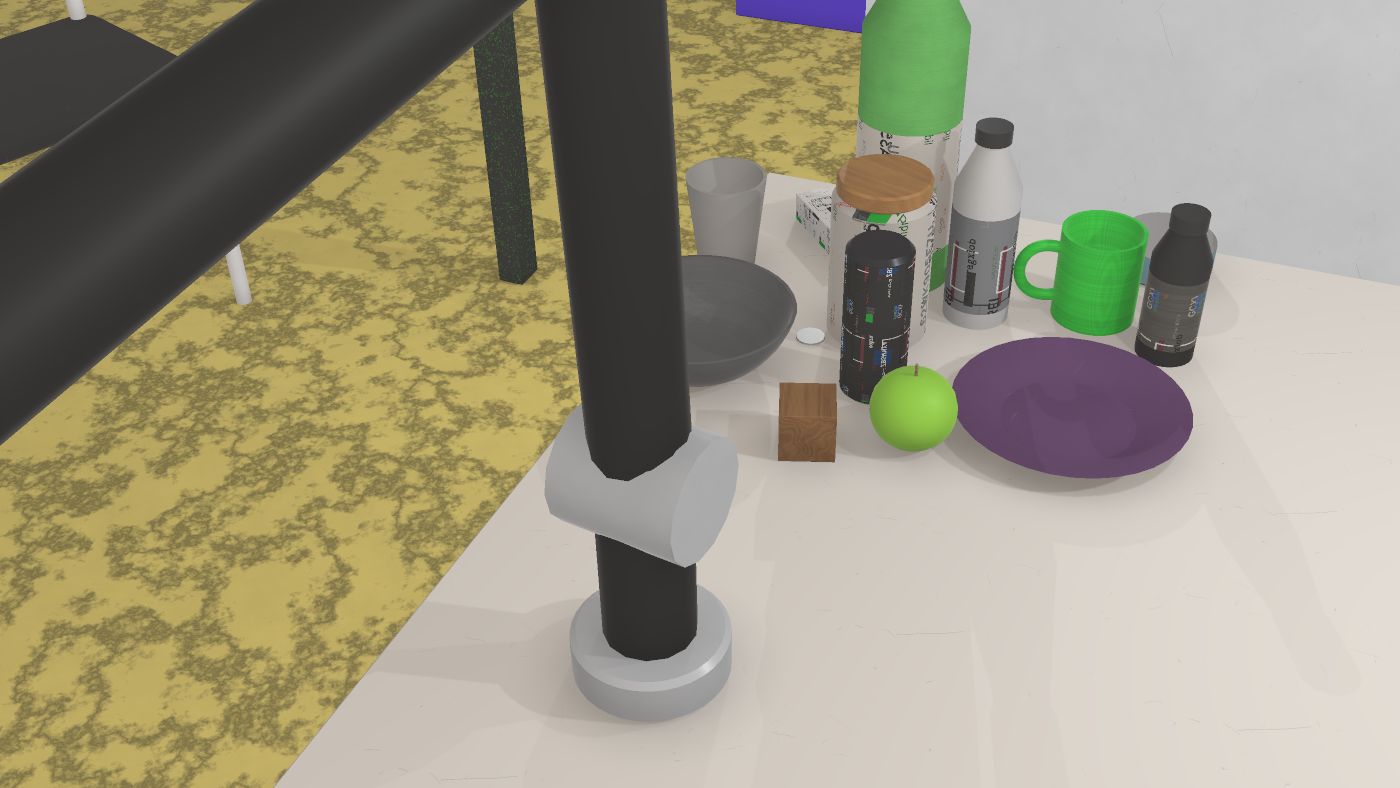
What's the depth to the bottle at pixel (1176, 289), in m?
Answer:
Roughly 1.18 metres.
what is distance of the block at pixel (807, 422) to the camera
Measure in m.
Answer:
That's 1.11 metres.
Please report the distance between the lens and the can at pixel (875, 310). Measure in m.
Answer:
1.13 metres or so.
